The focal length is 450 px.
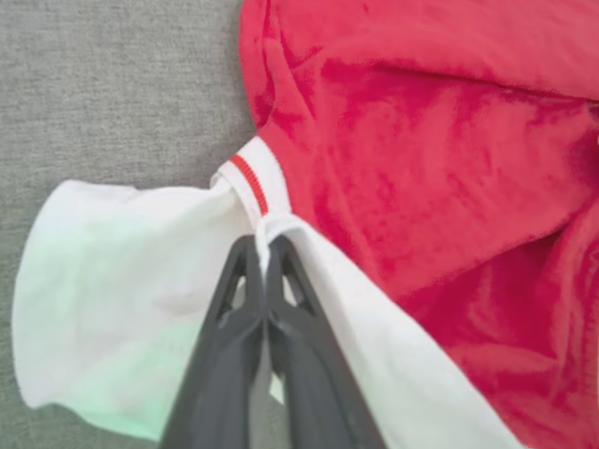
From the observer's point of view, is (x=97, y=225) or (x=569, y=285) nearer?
(x=97, y=225)

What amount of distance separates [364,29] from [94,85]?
4.15 inches

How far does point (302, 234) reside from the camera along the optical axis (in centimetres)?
9.3

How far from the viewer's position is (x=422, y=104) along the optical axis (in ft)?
0.596

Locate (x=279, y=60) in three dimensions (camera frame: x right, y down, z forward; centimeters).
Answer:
(-0.7, -5.8, 15.2)

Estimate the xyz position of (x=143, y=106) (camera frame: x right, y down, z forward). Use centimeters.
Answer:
(-5.1, -3.9, 14.0)

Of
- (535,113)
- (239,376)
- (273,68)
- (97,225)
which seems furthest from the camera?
(535,113)

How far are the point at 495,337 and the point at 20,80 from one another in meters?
0.188

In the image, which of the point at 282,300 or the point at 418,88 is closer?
the point at 282,300

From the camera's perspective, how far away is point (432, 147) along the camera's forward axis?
18.1 cm

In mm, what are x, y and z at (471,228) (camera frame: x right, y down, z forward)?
(66, 1, 179)

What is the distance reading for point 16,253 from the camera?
0.122m

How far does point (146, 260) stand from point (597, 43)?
0.240m

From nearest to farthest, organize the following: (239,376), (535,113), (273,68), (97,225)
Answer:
(239,376)
(97,225)
(273,68)
(535,113)

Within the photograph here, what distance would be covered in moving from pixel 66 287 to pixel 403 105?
13.6 centimetres

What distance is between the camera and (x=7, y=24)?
0.128 meters

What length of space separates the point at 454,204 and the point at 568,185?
0.066 meters

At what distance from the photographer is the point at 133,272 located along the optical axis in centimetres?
12.1

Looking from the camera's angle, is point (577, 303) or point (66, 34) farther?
point (577, 303)

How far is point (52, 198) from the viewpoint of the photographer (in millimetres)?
118

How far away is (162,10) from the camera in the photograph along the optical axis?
0.485ft

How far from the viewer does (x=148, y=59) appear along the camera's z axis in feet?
0.470

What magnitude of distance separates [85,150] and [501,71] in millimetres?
169
